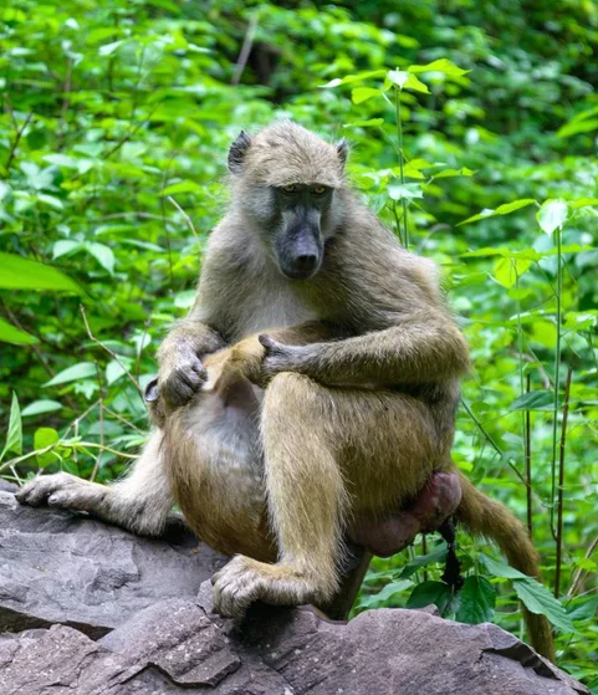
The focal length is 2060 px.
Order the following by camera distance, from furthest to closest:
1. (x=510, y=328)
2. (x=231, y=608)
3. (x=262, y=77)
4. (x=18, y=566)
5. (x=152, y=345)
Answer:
(x=262, y=77) > (x=152, y=345) > (x=510, y=328) > (x=18, y=566) > (x=231, y=608)

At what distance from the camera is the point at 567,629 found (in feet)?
23.4

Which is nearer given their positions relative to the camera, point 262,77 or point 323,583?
point 323,583

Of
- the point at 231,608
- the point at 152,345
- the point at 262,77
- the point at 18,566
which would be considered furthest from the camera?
the point at 262,77

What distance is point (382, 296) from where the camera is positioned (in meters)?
7.98

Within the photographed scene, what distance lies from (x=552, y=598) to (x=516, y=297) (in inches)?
73.0

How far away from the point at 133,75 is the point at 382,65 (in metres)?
8.16

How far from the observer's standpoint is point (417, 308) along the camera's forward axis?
799 cm

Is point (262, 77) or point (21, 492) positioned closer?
point (21, 492)

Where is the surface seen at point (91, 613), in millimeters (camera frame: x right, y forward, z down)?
(-720, 7132, 923)

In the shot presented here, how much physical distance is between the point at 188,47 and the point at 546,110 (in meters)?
15.9

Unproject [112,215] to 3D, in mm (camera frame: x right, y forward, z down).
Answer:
(-1125, 12411, -795)

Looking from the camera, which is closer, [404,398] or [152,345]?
[404,398]

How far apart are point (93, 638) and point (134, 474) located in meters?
1.75

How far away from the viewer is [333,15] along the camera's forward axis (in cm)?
2188

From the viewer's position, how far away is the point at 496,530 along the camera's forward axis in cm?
840

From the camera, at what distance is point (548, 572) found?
10.8m

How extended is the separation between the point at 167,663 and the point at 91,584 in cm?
157

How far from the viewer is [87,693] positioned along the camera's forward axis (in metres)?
5.85

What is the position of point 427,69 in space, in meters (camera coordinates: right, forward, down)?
(0.53, 8.52, -1.15)

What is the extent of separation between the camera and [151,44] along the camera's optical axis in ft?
39.8

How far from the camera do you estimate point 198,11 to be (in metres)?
23.3

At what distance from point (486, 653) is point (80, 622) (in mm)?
1683
